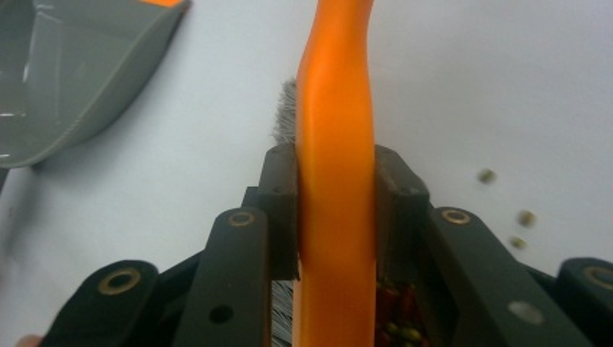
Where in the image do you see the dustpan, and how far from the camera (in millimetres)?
<71, 65>, 235 millimeters
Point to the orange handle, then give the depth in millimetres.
<336, 145>, 76 millimeters
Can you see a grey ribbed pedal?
No
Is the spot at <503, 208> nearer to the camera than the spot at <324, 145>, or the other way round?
spot at <324, 145>
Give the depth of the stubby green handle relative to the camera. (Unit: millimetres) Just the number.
Not in frame
